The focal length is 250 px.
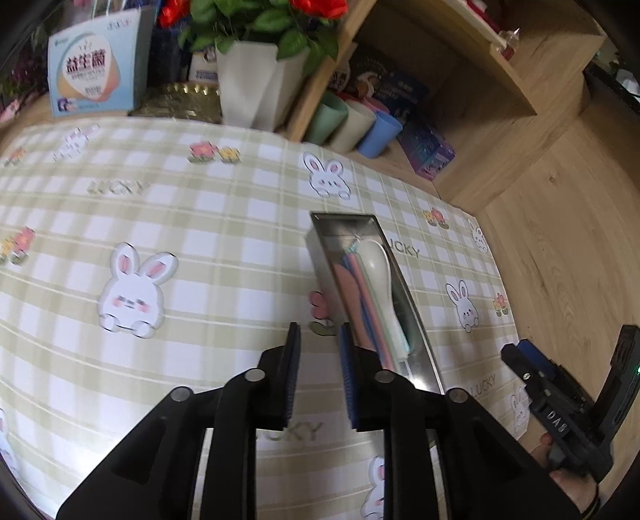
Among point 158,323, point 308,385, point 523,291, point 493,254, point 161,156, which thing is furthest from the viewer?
point 493,254

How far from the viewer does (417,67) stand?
1.656 ft

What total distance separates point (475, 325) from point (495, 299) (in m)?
0.141

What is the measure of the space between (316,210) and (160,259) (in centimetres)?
21.1

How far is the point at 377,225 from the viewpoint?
12.07 inches

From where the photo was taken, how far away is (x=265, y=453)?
6.62 inches

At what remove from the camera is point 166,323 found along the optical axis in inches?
7.48

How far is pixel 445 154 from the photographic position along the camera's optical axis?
20.77 inches

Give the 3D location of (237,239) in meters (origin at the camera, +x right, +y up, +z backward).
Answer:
(-0.089, 0.029, -0.263)

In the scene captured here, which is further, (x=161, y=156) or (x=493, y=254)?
(x=493, y=254)

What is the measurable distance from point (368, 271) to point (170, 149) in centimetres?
32.7

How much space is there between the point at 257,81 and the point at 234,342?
0.362 metres

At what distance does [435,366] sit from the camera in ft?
0.771

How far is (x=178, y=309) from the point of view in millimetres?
201

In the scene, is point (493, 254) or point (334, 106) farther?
point (493, 254)

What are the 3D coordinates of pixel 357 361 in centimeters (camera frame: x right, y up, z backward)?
(1.5, -3.7, -8.9)

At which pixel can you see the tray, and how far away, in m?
(416, 320), 0.257 m

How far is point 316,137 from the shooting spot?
1.381 ft

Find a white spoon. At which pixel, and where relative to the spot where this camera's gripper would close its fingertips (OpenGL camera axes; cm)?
[378,272], offset (7.1, 2.7, -15.3)
